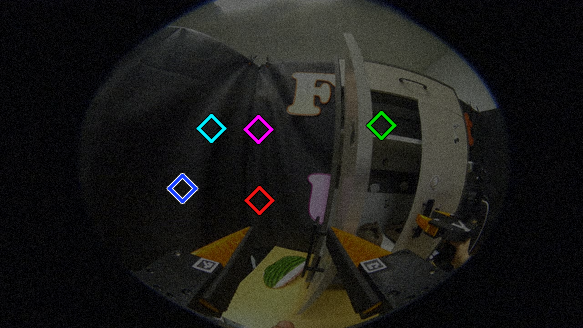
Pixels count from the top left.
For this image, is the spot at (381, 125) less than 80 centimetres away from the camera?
yes

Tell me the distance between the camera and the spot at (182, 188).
39.4 centimetres

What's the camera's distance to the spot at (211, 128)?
50.5 centimetres

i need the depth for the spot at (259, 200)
74.7 centimetres

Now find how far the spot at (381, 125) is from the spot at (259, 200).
76.0 centimetres

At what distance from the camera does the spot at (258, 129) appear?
74.4 centimetres

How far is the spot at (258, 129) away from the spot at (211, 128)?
28.6 centimetres

